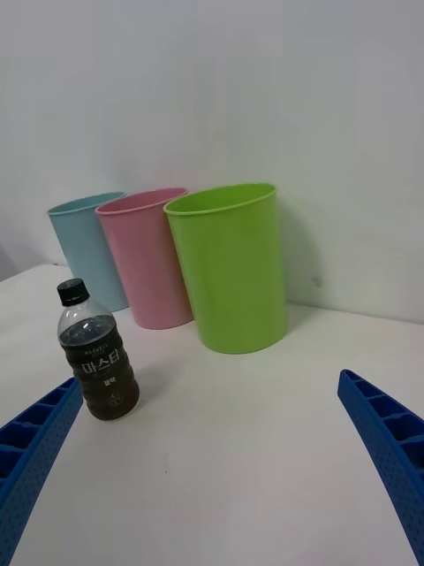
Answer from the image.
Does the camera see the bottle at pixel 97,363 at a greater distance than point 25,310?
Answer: No.
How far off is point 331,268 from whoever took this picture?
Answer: 55.4 centimetres.
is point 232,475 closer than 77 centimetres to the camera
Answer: Yes.
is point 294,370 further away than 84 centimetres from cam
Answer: No.
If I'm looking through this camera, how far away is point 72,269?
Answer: 70.8 centimetres.
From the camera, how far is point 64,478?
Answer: 37.6 centimetres.
